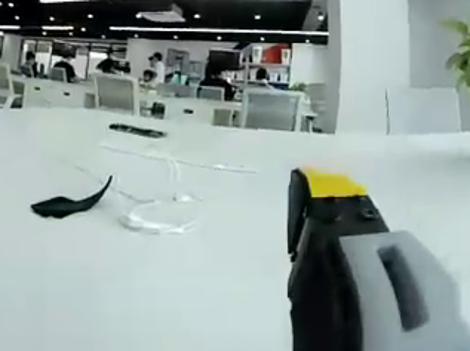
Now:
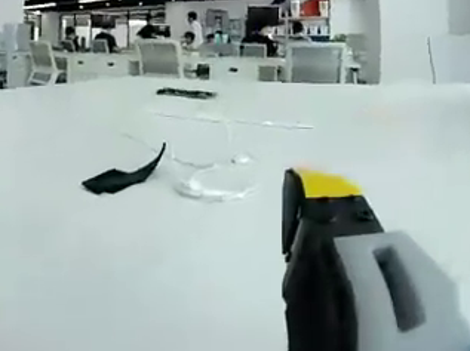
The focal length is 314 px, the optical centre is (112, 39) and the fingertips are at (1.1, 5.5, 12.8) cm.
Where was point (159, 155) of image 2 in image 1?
[105, 187]
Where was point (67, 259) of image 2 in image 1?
[14, 274]
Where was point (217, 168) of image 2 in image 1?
[158, 204]
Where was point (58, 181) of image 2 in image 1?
[8, 202]
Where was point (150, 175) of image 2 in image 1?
[94, 205]
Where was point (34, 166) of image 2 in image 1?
out of view
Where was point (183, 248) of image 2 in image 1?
[121, 272]
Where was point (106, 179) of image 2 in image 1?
[53, 205]
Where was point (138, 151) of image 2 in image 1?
[85, 181]
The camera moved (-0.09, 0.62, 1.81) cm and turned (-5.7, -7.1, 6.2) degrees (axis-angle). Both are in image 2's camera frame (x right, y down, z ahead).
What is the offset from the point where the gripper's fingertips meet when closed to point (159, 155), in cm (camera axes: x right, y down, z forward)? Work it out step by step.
Match in image 1: (105, 187)
Lens distortion: too large to triangulate
Depth: about 29.3 cm
Right of the camera: about 4.6 cm
Down from the camera: about 11.4 cm
Offset = (right, down, depth) - fingertips = (4.6, 11.4, 29.3) - (1.1, 5.5, 12.8) = (3.5, 5.9, 16.5) cm
Between the fingers? no
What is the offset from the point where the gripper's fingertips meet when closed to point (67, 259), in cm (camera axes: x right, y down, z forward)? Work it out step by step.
Match in image 1: (14, 274)
Lens distortion: too large to triangulate
Depth: about 14.2 cm
Right of the camera: about -2.5 cm
Down from the camera: about 12.3 cm
Offset = (right, down, depth) - fingertips = (-2.5, 12.3, 14.2) - (1.1, 5.5, 12.8) = (-3.6, 6.8, 1.4) cm
Between the fingers? no
